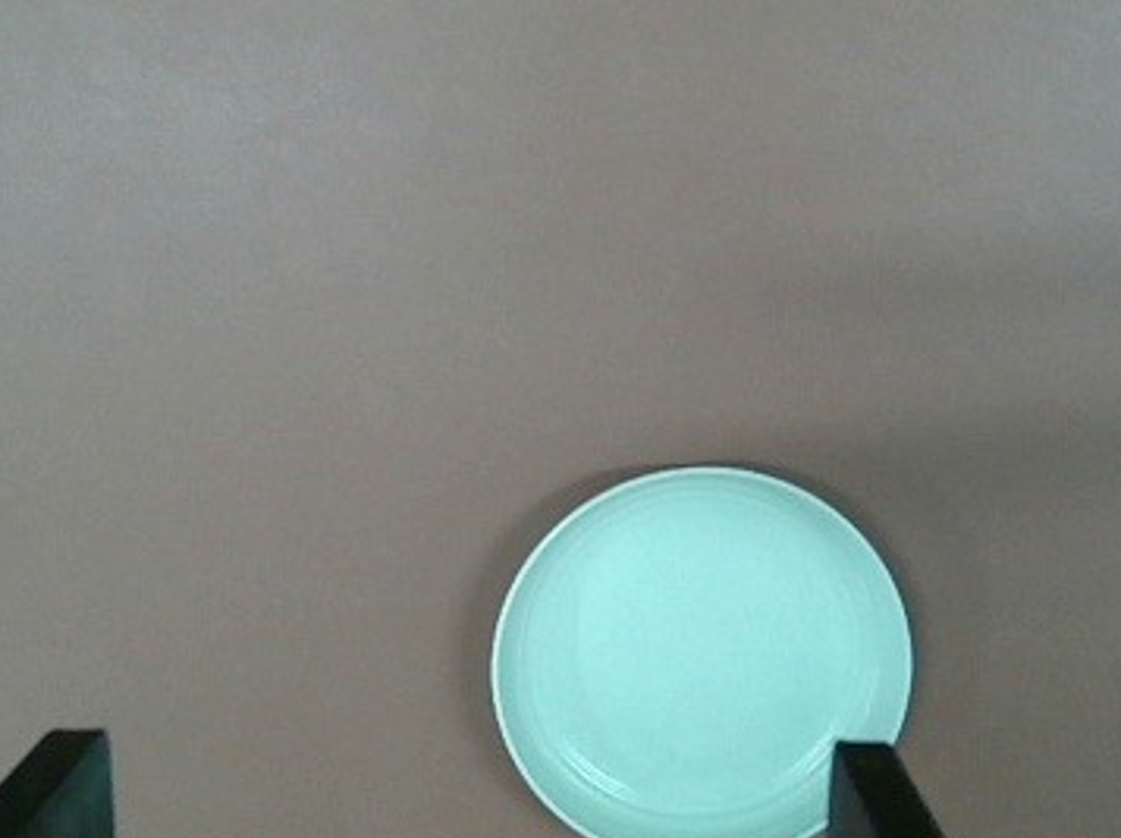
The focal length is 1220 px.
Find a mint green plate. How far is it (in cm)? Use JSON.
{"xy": [704, 626], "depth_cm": 59.5}
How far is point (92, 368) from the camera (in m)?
0.584
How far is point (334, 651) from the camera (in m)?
0.602
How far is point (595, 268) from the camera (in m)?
0.579
